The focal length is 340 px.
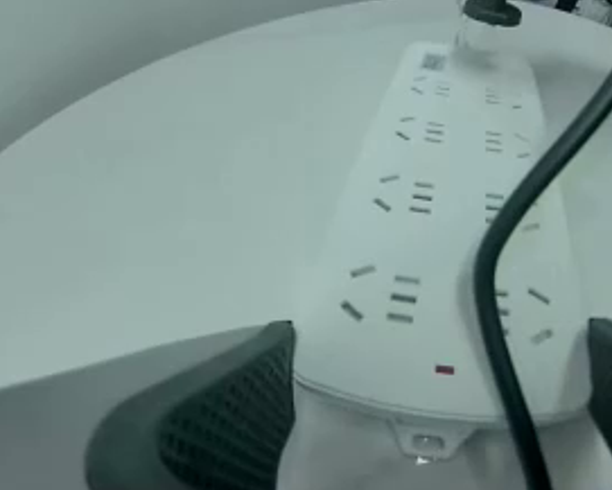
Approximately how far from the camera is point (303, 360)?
111 millimetres

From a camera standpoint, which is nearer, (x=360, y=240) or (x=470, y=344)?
(x=470, y=344)

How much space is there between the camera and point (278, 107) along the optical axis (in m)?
0.236

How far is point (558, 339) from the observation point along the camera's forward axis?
0.090 metres

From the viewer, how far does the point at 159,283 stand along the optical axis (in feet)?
0.560

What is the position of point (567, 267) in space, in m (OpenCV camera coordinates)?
(0.089, 0.013, 0.097)

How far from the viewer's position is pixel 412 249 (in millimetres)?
115

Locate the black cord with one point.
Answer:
(484, 276)

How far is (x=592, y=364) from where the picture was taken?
8.0 cm

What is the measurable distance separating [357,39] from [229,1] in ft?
0.647

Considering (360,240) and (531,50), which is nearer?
(360,240)

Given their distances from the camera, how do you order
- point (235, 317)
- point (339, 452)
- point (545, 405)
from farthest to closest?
point (235, 317), point (339, 452), point (545, 405)

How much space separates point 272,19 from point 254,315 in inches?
17.57

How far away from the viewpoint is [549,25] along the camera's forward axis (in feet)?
0.931

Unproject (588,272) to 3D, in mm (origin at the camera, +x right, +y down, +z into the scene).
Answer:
(124, 20, 122)

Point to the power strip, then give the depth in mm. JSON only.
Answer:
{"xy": [403, 213], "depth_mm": 121}

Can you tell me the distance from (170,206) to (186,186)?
15mm

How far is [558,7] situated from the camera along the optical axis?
67.6cm

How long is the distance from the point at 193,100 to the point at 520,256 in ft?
0.817
